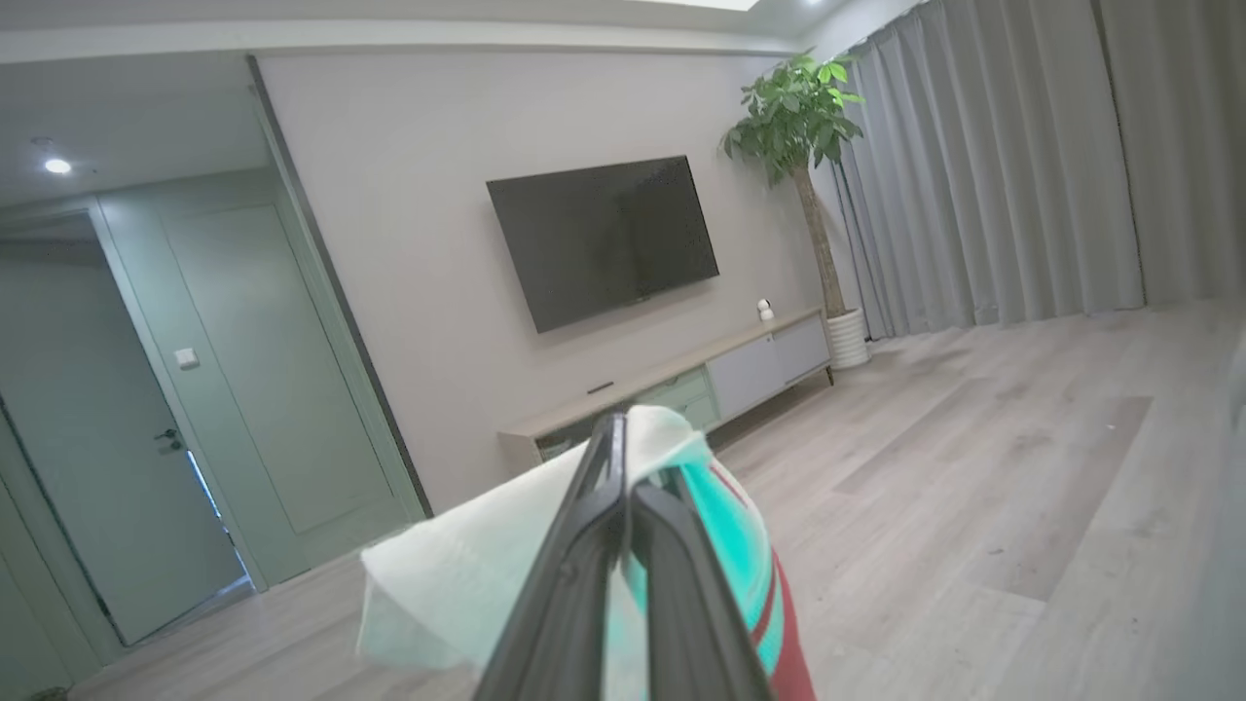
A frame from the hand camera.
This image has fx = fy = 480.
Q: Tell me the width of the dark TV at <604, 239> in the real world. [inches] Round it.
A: 29in.
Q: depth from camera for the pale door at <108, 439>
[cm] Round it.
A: 235cm.
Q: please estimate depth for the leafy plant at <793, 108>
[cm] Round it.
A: 286cm.
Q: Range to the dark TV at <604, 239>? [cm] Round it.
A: 251cm.
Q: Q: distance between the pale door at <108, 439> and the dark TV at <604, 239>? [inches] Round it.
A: 109in.
